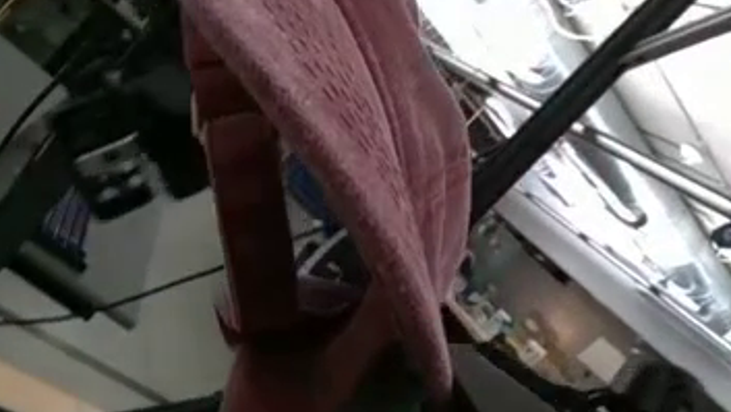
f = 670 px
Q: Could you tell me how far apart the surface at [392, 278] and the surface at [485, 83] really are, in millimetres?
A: 5513 millimetres
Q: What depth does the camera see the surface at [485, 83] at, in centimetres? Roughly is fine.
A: 543 centimetres
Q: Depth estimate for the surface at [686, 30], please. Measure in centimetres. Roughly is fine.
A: 75 centimetres
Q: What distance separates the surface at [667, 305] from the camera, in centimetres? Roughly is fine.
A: 492 centimetres
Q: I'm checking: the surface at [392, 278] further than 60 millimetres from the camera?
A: yes
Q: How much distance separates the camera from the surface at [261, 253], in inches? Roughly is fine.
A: 5 inches
